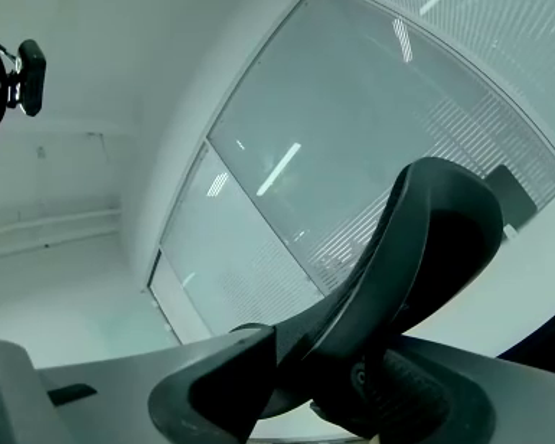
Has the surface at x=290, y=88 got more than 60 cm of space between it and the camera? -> Yes.
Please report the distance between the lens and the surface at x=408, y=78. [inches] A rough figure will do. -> 29 in.
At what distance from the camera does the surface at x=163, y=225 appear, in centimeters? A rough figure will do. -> 211 cm.
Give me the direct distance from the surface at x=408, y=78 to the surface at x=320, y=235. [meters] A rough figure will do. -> 0.87 m.
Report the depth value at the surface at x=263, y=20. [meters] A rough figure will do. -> 1.14 m.
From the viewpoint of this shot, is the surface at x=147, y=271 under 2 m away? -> No.
